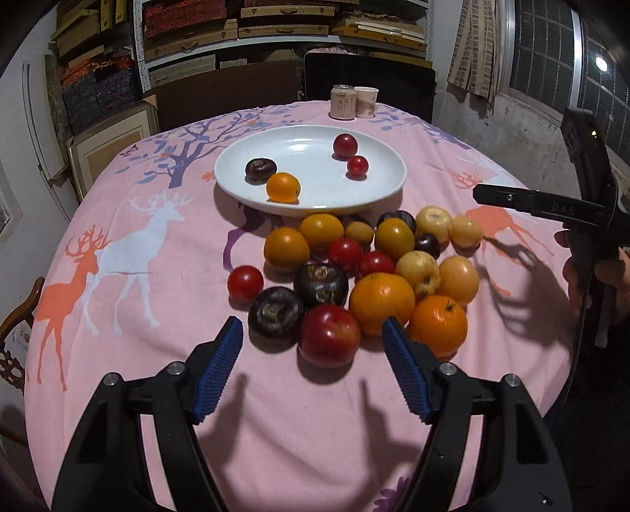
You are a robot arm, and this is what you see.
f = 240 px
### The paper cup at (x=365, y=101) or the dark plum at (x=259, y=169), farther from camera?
The paper cup.

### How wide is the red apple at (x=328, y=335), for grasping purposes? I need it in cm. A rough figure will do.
4 cm.

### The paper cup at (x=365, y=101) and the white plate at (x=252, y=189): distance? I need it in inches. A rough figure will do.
18 in.

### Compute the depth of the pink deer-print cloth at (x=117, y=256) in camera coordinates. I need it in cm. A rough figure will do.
22 cm.

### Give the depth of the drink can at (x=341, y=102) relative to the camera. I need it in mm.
505 mm.

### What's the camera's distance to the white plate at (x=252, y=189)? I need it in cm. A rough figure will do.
29 cm.

